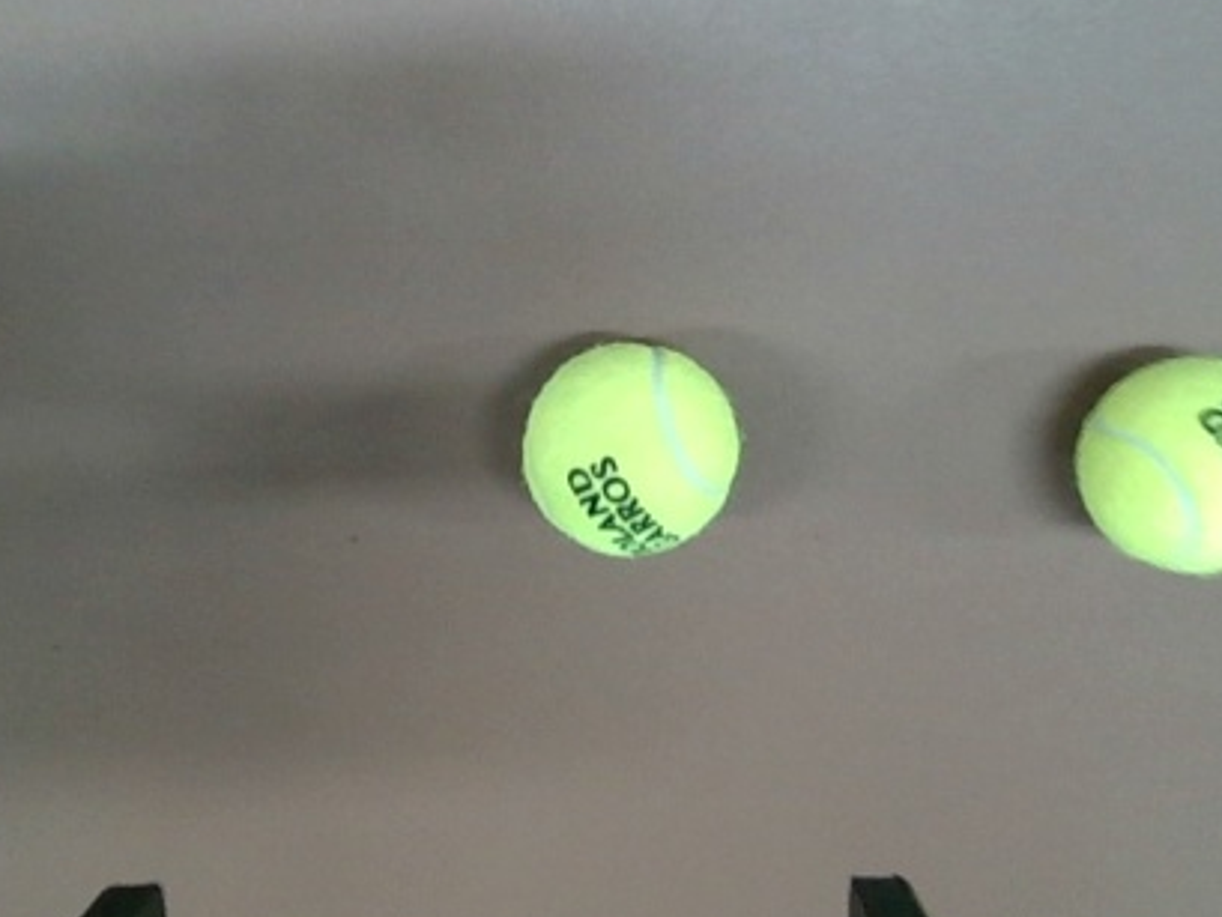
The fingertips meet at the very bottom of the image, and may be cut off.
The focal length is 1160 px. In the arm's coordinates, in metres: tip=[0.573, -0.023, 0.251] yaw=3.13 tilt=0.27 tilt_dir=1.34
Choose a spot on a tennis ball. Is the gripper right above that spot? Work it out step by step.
Tennis ball: pixel (628, 449)
Where the gripper would land: (581, 438)
Gap right in the image ≈ 0.014 m
Gap up in the image ≈ -0.002 m
Image right, in the arm's axes = (cos(yaw), sin(yaw)) = (cos(3.13), sin(3.13)) = (-1.000, 0.012)
Image up, in the arm's axes = (-sin(yaw), cos(yaw)) = (-0.012, -1.000)
Move = gap right × image right + gap up × image up = 0.014 × (-1.000, 0.012) + (-0.002) × (-0.012, -1.000) = (-0.014, 0.002) m
Goal = tip + move = (0.573, -0.023) + (-0.014, 0.002) = (0.559, -0.021) m
Length of the move = √((-0.014)² + 0.002²) = 0.014 m
Lined up (within 0.02 m)? 0.014 < 0.02, so yes
